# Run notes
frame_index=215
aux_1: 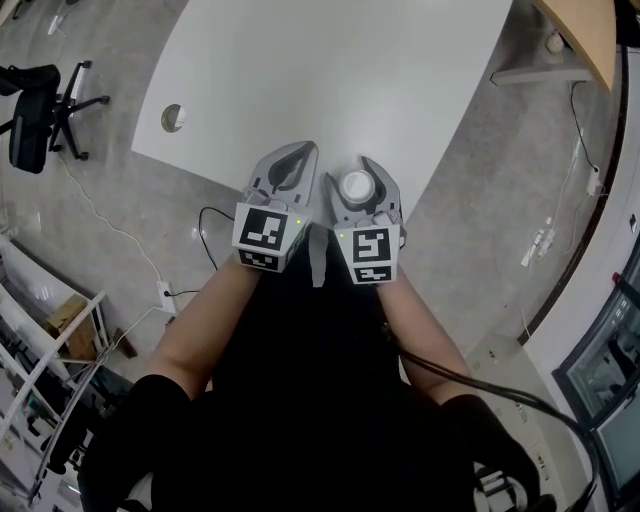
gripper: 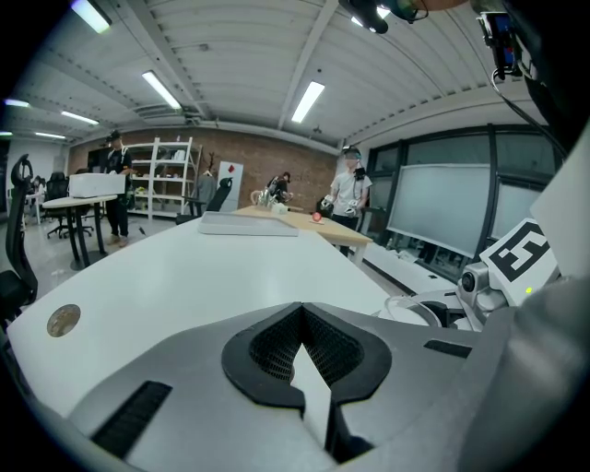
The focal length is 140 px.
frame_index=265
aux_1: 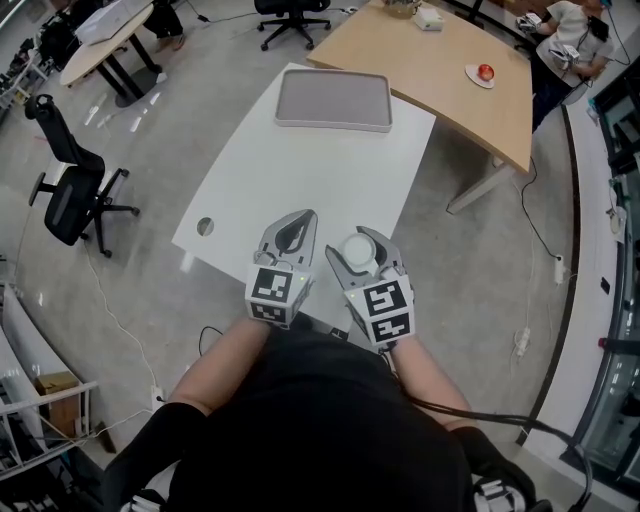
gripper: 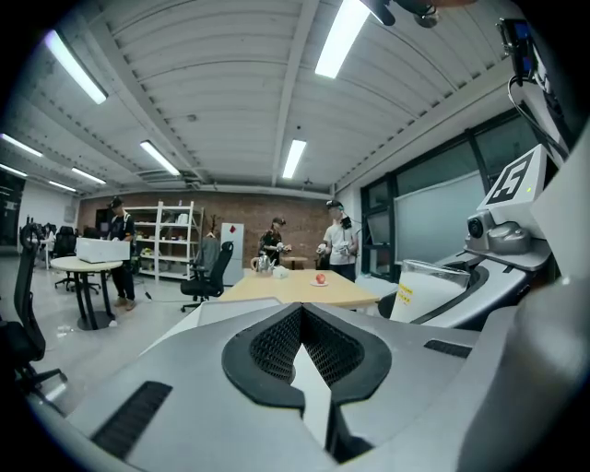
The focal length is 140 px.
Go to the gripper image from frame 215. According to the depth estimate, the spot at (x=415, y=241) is 2.0 m from the camera.
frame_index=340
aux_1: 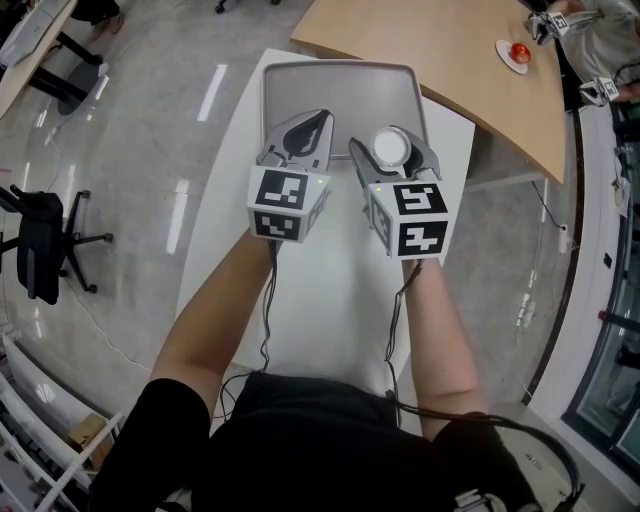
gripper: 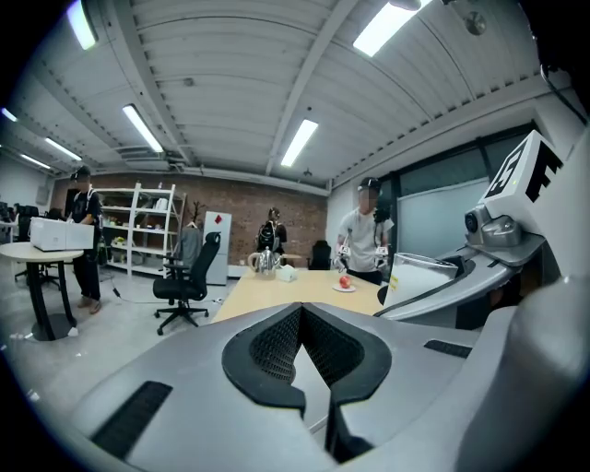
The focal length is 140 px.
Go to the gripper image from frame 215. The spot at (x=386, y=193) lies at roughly 2.5 m from the camera.
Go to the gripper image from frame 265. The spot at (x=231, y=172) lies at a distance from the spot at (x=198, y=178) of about 0.9 m.
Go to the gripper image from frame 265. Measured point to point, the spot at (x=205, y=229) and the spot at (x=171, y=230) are 0.9 m apart.
